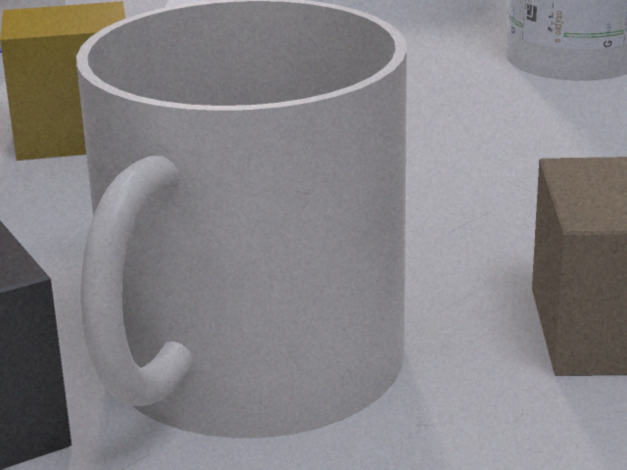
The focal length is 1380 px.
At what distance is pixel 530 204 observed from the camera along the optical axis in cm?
51.3

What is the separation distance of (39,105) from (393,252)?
216 mm

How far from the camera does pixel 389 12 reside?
2.354ft

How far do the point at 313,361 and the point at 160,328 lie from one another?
0.04m

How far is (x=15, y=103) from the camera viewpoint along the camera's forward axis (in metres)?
0.55

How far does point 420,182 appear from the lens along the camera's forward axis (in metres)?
0.53

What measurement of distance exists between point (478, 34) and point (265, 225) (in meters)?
0.35

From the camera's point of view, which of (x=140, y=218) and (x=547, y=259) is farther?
(x=547, y=259)

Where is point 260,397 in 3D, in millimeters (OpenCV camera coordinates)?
(-15, 45, 380)

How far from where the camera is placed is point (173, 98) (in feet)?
1.40

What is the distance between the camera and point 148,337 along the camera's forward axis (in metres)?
0.38

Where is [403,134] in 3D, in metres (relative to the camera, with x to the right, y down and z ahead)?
(0.025, -0.028, 0.381)

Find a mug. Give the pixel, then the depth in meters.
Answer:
(245, 213), 0.354 meters

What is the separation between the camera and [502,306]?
0.45 m

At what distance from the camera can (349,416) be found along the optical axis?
15.51 inches

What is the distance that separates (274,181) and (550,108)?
273 millimetres

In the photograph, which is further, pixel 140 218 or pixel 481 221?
pixel 481 221

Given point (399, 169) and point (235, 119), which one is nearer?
point (235, 119)
